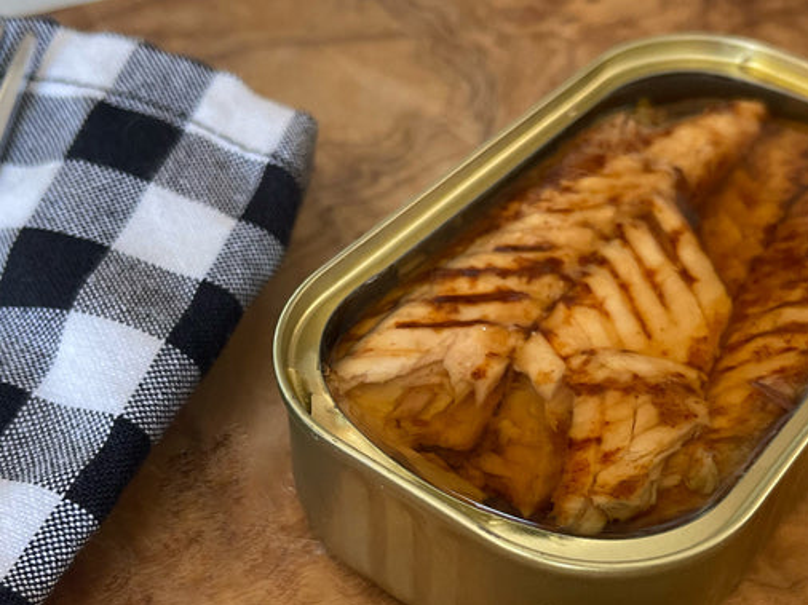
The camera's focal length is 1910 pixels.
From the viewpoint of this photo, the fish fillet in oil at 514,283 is 0.292 m away.
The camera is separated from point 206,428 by 0.314 m.
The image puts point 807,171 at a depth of 0.327 m.
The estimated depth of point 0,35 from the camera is 0.334 m.
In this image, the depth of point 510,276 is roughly 0.293 m.
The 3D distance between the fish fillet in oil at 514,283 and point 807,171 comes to 0.064 m.
